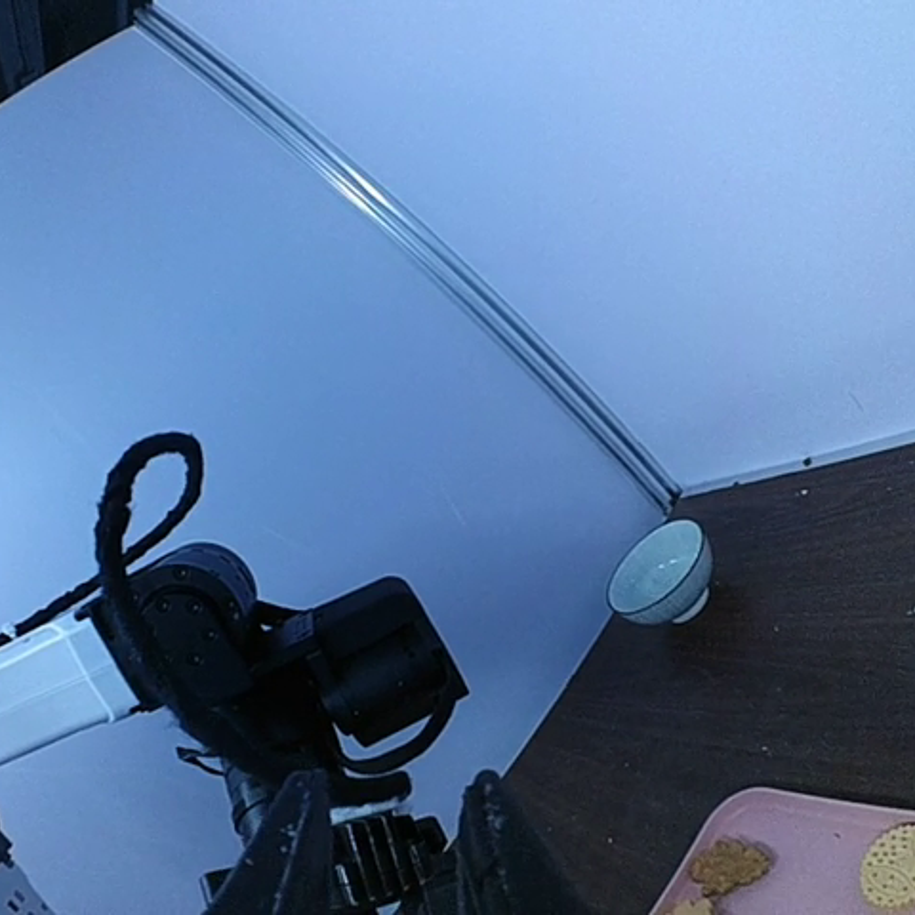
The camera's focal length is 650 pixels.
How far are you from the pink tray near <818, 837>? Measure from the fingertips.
~347 millimeters
